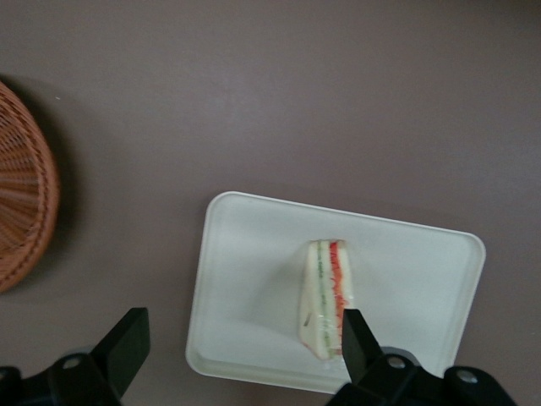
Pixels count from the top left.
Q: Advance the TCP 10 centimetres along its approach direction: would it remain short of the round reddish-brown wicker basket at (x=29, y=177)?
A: Yes
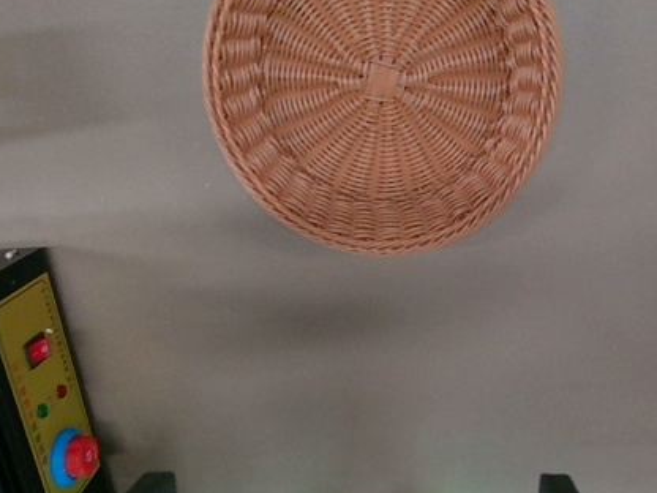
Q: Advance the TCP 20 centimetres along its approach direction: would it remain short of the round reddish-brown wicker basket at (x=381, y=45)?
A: Yes
